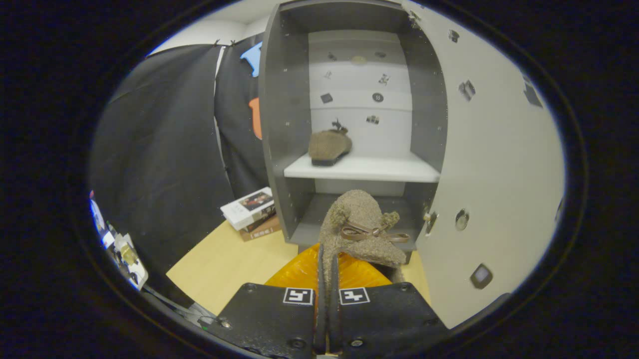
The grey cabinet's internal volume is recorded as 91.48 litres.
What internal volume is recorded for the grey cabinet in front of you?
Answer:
91.48 litres
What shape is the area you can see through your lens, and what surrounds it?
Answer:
Rounded fisheye view with black surround
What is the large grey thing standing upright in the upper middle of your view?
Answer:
It is an open grey cabinet with a white shelf inside.
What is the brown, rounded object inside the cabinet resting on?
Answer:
The white shelf
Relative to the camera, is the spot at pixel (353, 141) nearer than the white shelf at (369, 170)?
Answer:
No
